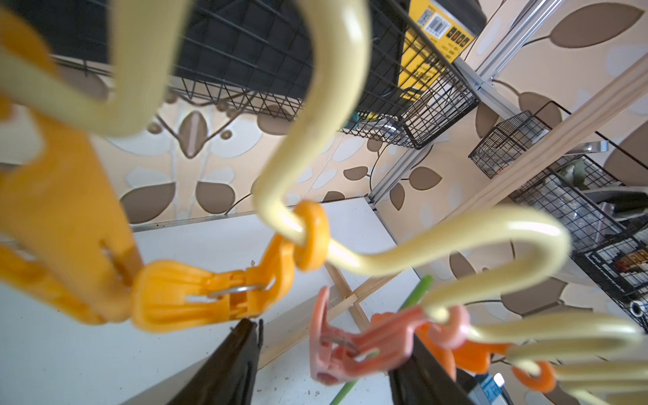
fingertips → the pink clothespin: 3.1 cm
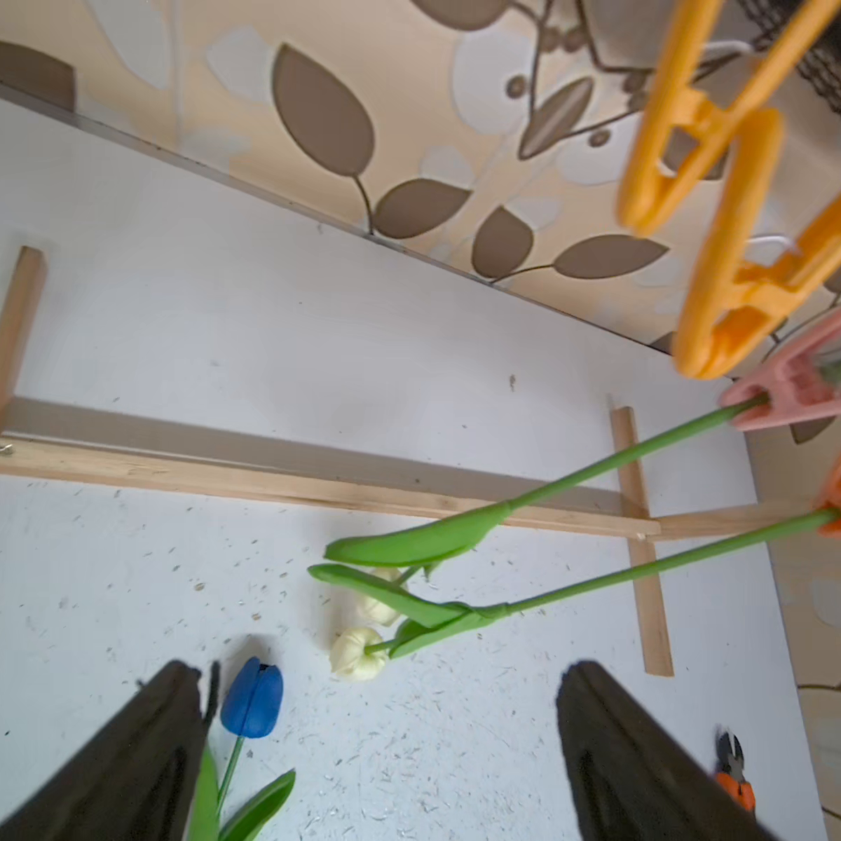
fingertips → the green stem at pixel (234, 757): 27.7 cm
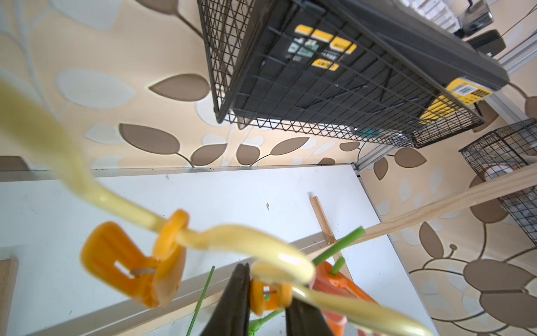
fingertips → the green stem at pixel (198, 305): 31.9 cm
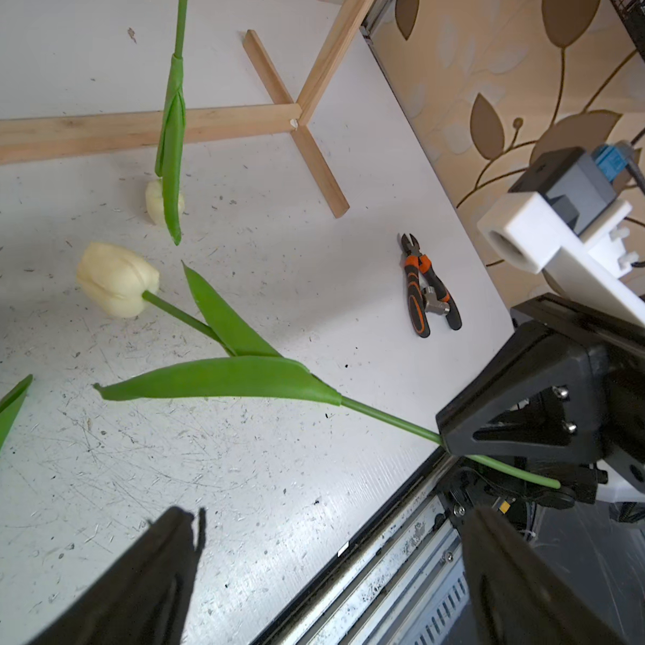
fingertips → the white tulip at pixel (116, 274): 20.4 cm
